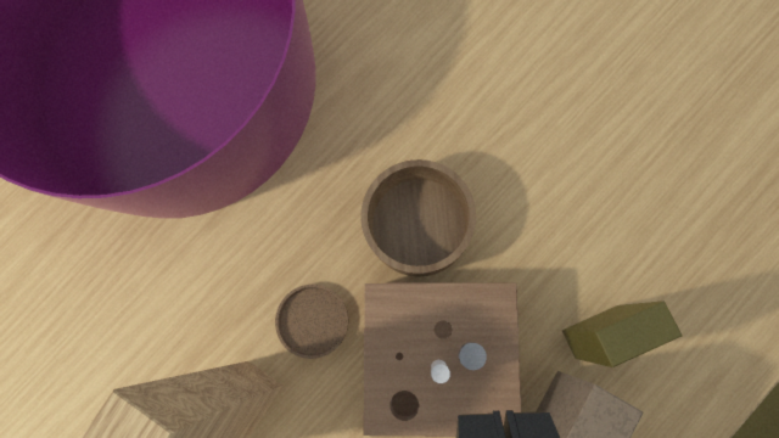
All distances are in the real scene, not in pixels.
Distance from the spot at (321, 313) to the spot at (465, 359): 11 cm
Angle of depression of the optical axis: 80°
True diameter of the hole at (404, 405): 2 cm
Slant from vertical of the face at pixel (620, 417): 90°
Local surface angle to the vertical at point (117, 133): 90°
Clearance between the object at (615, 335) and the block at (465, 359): 4 cm
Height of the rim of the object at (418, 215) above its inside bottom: 4 cm
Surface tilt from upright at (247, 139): 2°
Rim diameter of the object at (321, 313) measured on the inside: 5 cm
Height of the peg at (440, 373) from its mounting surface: 4 cm
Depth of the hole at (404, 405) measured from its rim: 2 cm
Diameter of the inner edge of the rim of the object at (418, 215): 7 cm
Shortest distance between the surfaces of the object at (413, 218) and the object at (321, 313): 4 cm
